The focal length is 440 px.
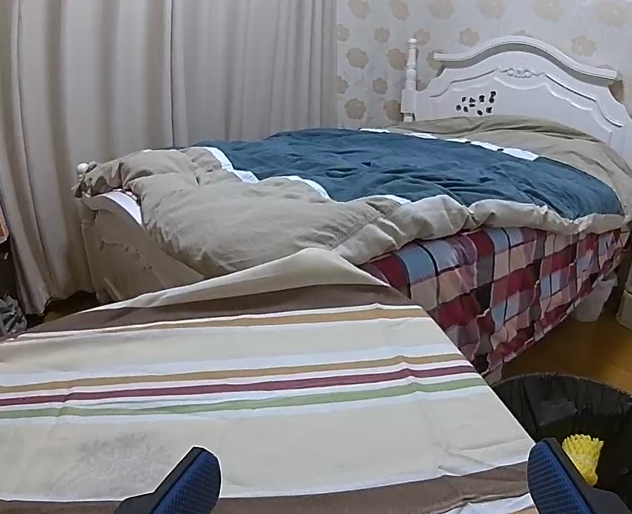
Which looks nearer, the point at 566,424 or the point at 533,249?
the point at 566,424

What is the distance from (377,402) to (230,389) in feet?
0.409

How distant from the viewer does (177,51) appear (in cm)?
189.3

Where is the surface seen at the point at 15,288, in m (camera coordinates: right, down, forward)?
(-1.360, 0.076, 1.659)

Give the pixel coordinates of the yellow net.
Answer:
(583, 452)

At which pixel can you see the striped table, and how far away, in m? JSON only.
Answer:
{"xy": [150, 425], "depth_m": 0.314}

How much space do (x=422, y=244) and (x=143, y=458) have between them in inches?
22.47

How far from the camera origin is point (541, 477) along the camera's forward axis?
0.087m

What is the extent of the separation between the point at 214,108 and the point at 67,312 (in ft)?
4.031

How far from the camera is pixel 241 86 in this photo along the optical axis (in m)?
2.253

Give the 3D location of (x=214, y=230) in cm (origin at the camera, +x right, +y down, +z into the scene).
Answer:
(-15.8, -4.4, 67.7)

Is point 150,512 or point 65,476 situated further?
point 65,476

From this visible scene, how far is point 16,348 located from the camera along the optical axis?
416mm

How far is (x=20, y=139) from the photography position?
5.130 ft

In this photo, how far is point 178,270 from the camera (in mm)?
779

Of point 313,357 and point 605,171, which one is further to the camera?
point 605,171

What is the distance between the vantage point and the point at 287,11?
2263 mm

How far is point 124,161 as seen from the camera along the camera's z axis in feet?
3.855

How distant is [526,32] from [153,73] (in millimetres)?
1931
